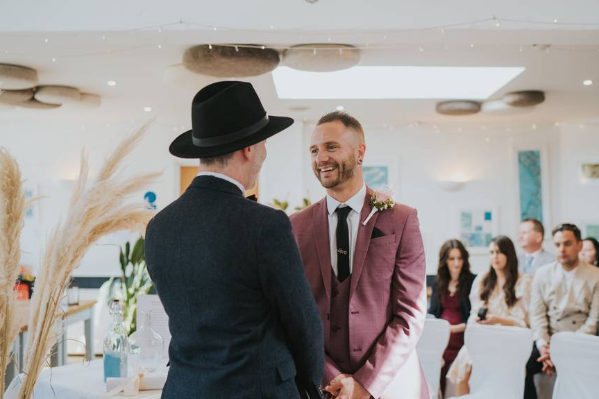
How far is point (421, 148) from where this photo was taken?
919 centimetres

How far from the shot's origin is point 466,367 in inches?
172

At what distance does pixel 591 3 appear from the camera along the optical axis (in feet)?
14.9

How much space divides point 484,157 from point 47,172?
6.43 meters

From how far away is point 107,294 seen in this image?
27.9ft

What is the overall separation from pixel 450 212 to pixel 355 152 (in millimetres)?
7477

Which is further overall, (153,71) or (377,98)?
(377,98)

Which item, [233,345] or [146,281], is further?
[146,281]

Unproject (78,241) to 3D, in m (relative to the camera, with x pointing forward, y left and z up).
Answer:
(1.39, 0.51, -0.10)

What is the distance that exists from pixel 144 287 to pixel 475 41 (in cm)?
457

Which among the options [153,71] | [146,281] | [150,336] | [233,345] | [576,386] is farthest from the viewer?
[146,281]

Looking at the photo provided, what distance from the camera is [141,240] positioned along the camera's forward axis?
245 inches

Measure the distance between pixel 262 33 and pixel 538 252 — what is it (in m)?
3.83

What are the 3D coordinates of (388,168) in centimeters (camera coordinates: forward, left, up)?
(918, -134, 47)

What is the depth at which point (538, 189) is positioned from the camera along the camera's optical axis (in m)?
9.00

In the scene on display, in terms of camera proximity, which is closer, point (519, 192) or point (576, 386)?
point (576, 386)

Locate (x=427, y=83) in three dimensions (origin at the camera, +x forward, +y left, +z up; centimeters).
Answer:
(732, -154, 139)

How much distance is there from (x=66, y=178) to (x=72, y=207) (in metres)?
7.76

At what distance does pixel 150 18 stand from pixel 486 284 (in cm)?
330

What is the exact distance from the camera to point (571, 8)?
4.51 m

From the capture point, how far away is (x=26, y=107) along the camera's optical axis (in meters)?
7.45

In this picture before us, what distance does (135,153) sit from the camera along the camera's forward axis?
859 centimetres

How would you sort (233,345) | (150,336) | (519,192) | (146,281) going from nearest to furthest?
(233,345) < (150,336) < (146,281) < (519,192)
